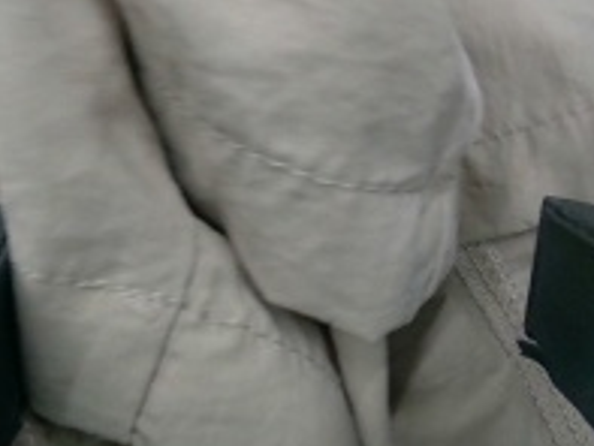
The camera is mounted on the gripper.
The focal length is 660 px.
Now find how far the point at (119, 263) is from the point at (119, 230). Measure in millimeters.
4 mm

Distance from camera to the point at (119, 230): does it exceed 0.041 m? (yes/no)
yes

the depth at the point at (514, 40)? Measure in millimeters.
133 mm

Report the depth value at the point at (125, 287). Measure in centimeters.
7.8 cm

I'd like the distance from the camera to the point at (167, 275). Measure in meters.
0.080 m

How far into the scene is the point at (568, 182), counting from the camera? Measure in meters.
0.127 m

